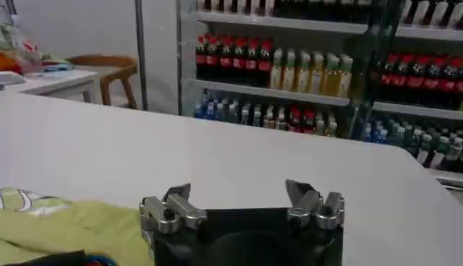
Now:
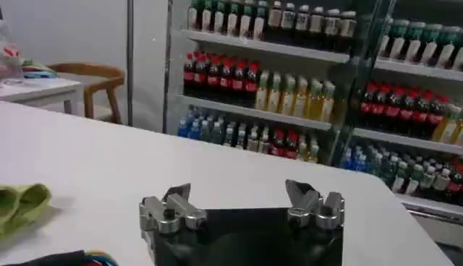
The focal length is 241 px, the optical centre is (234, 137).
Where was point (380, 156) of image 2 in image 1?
[403, 130]
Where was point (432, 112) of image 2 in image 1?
[460, 80]
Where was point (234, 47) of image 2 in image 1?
[246, 26]
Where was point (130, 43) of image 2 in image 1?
[140, 31]
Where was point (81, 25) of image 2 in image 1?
[91, 16]
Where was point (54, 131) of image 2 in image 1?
[78, 119]
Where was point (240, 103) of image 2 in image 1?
[254, 84]
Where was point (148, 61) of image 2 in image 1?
[159, 48]
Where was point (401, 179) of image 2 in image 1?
[425, 152]
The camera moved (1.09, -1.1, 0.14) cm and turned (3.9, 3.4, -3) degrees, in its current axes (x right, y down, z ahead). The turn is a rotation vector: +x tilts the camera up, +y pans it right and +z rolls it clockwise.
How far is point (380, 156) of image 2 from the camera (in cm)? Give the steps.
Same point in image 1: (403, 130)
Lens distortion: small
Without the rotation = (403, 130) rotated by (-3.9, -3.4, 3) degrees = (382, 155)
Parallax in x = 382 − 380 = 2 px, too small to triangulate
Depth ≈ 132.1 cm
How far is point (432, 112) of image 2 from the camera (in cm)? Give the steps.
Same point in image 1: (460, 80)
Lens distortion: small
Without the rotation = (460, 80) rotated by (-3.9, -3.4, 3) degrees = (434, 110)
Parallax in x = 434 − 432 = 2 px, too small to triangulate
Depth ≈ 120.9 cm
